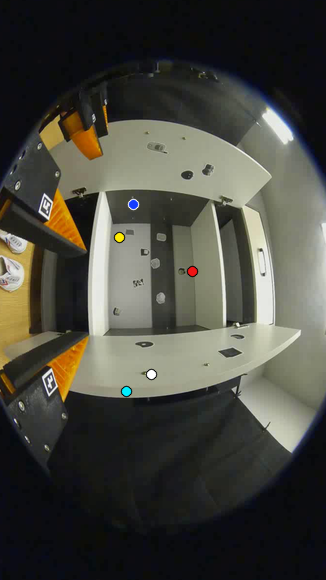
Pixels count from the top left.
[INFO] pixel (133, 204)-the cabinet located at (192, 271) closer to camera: Pixel (133, 204).
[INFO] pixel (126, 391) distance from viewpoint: 146 millimeters.
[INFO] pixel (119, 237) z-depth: 707 millimeters.
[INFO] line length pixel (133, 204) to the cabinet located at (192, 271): 442 millimeters.
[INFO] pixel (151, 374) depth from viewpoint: 188 millimeters.
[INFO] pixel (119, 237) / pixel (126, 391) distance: 701 millimeters.
